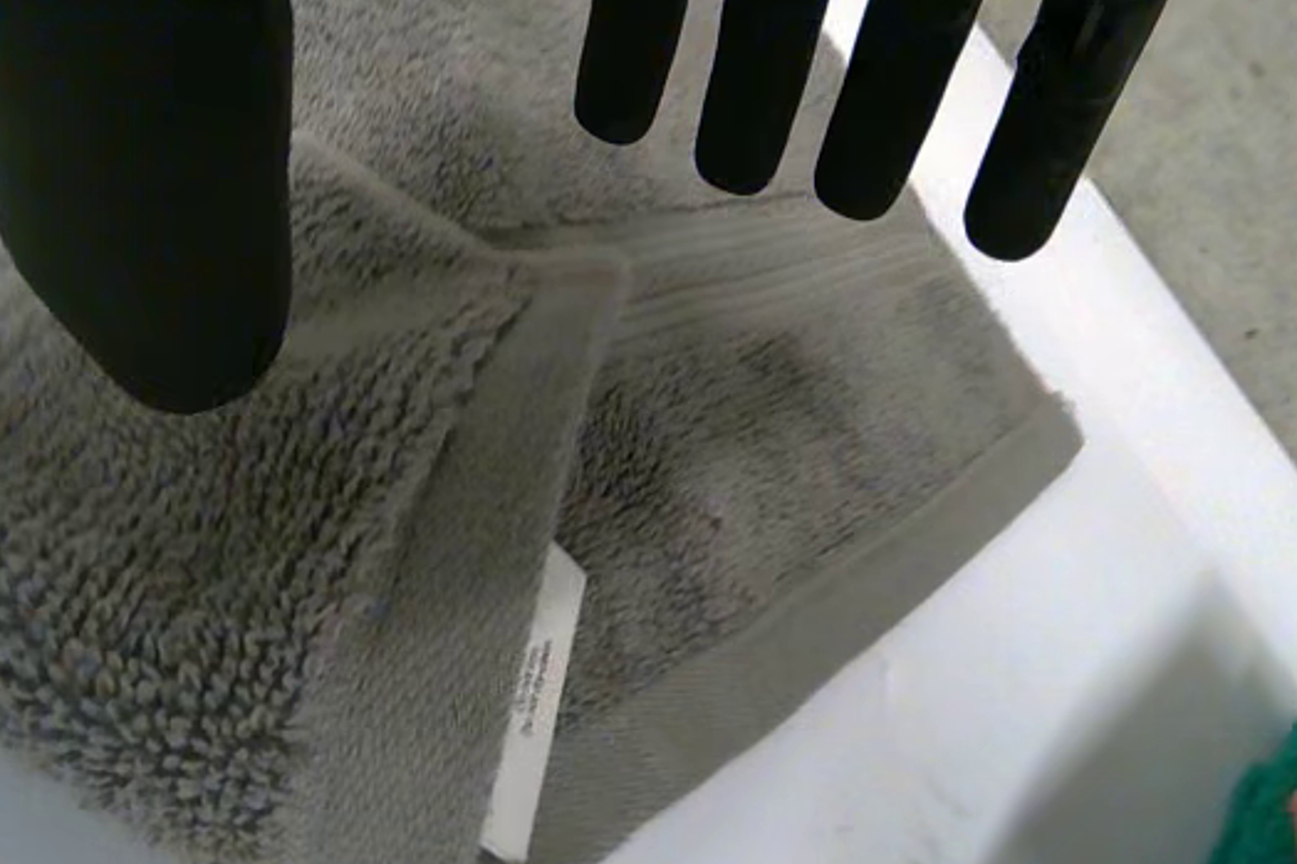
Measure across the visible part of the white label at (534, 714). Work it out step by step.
Real size ≈ 4.5 cm
Opposite edges: (500, 861), (571, 557)
Apparent size = √((571 − 500)² + (861 − 557)²) = 312 px
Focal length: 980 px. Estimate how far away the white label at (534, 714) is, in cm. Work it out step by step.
Depth = focal length × real size / apparent size = 980 × 4.5 / 312 = 14.1 cm
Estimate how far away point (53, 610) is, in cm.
9.4
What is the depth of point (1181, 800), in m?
0.25
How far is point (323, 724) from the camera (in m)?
0.10
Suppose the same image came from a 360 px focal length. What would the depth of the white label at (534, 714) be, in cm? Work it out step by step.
Depth = focal length × real size / apparent size = 360 × 4.5 / 312 = 5.2 cm
